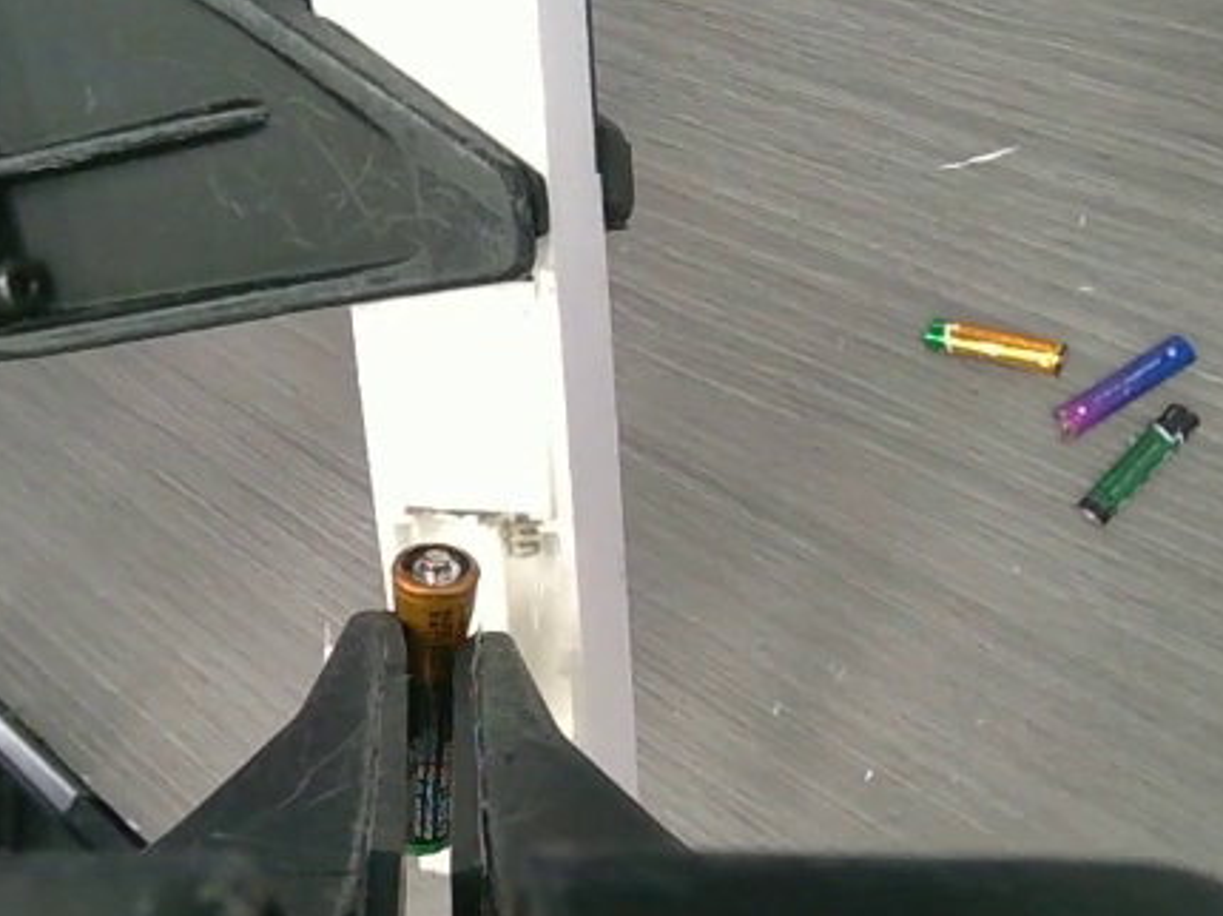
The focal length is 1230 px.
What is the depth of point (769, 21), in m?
0.473
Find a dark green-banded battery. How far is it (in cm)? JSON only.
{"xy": [1178, 422], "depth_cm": 36.6}
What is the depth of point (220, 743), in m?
0.477
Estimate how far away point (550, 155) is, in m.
0.143
